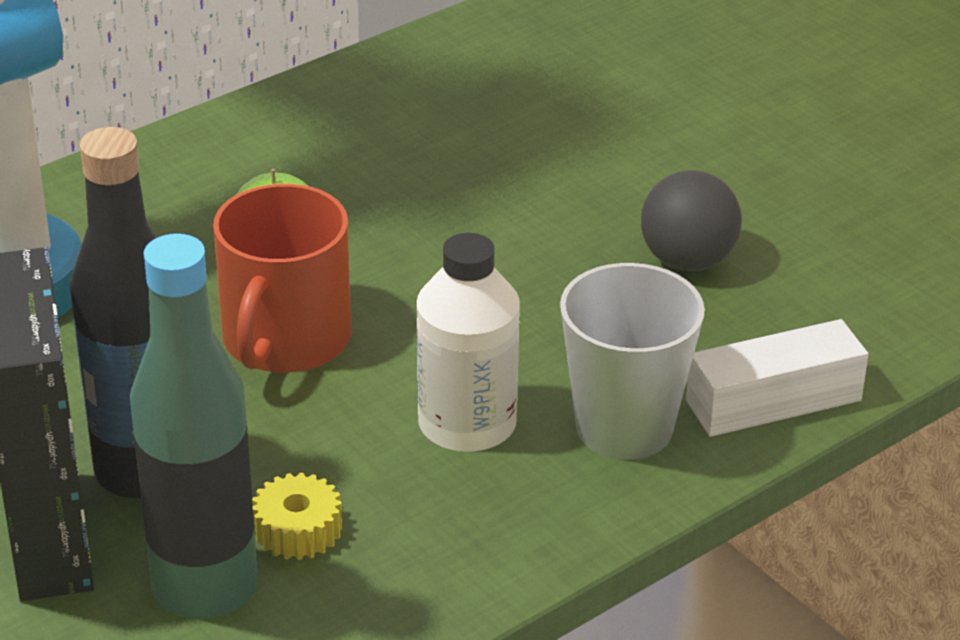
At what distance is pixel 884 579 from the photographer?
2194 millimetres

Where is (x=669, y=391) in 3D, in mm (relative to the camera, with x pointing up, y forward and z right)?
(-42, 1332, 111)

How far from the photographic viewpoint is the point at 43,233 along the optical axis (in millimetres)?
1451

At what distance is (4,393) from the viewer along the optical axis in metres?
1.174

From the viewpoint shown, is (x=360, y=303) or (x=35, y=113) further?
(x=35, y=113)

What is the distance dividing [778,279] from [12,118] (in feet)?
1.664

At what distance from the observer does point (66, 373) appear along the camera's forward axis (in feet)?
4.669

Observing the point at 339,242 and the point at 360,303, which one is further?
the point at 360,303

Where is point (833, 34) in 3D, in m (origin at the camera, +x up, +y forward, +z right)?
(0.220, 1.751, 0.272)

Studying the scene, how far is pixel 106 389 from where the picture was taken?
4.215 feet

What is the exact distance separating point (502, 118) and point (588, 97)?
0.070 metres

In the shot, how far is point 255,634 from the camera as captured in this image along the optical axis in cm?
124.9

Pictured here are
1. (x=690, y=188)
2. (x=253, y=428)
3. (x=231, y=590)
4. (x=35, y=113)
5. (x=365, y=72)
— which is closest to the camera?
(x=231, y=590)

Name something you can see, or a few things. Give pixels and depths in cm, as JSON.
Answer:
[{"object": "ball", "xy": [691, 220], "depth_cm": 146.7}]

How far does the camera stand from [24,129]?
1.396m

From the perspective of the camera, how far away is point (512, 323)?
132.7 cm

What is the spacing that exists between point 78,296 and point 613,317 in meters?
0.326

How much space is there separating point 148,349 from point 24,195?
28.8cm
